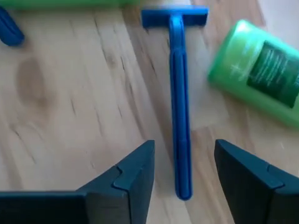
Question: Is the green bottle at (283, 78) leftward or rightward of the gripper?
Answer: The green bottle at (283, 78)? right.

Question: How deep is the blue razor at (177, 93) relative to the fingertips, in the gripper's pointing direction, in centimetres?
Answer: Still 1.6 centimetres.

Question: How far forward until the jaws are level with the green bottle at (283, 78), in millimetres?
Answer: Close to 7 millimetres.

